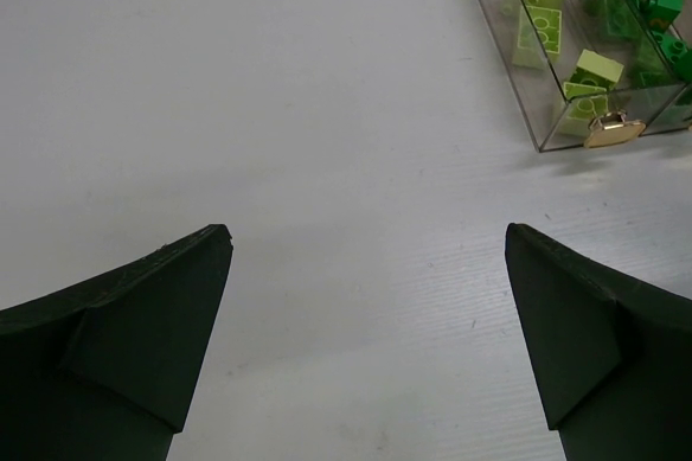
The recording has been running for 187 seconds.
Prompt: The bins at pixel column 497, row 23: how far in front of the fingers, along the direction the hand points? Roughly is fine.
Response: 268 mm.

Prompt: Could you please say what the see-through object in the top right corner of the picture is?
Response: It is a clear container with a gold-coloured clasp or handle on its front.

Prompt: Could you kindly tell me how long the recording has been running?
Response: The recording has been running for 187 seconds.

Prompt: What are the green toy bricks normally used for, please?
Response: Building things in play

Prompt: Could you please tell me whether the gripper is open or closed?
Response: The gripper is open.

